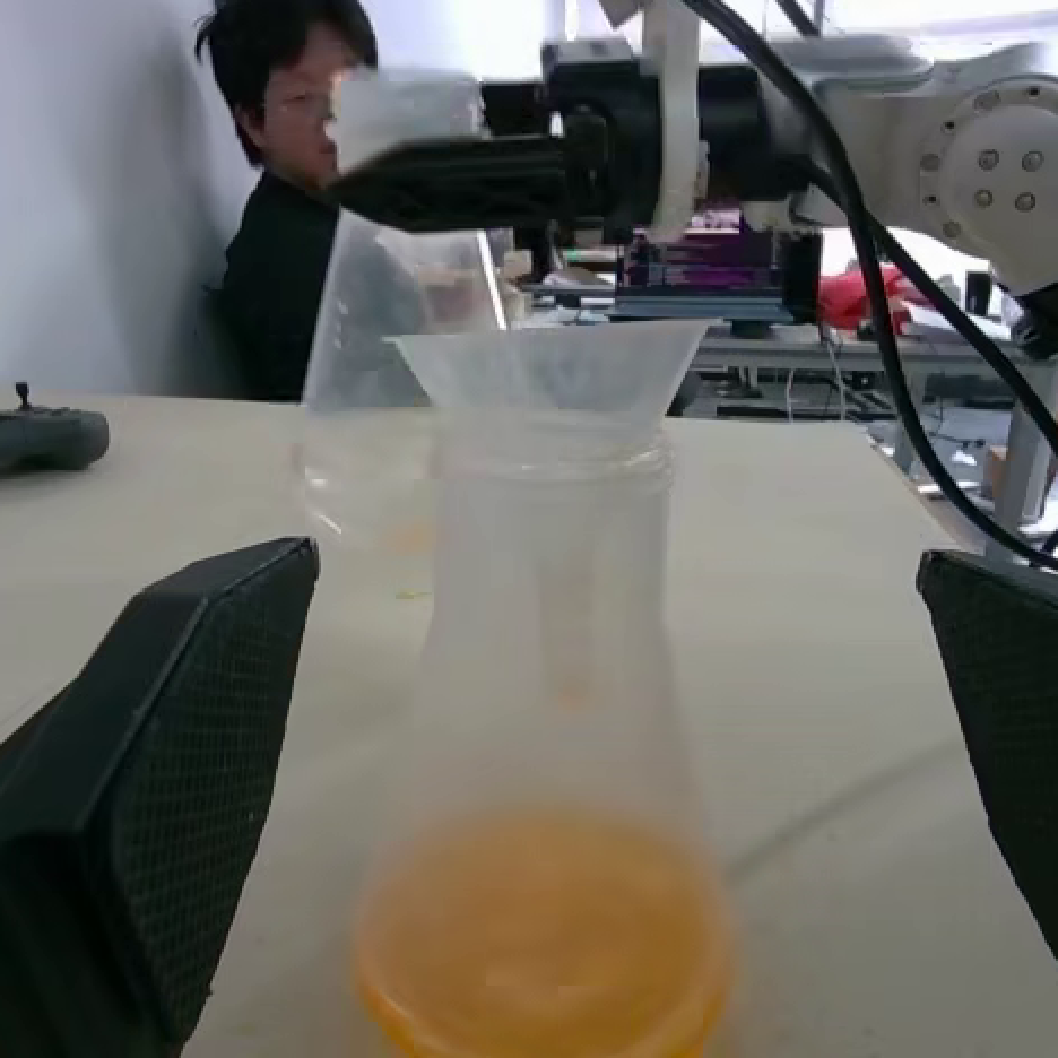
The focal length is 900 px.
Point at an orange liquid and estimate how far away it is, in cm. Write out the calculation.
Position in the image: (530, 932)
Endpoints: (360, 932), (724, 932)
Size in pixels = 724 - 360 = 364 px
Actual size ~ 8.6 cm
Distance from the camera = focal length * actual size / size in pixels = 900 * 8.6 / 364 = 21.3 cm
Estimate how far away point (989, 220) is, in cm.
27.1
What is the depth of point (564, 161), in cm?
25.8
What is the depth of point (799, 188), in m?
0.282
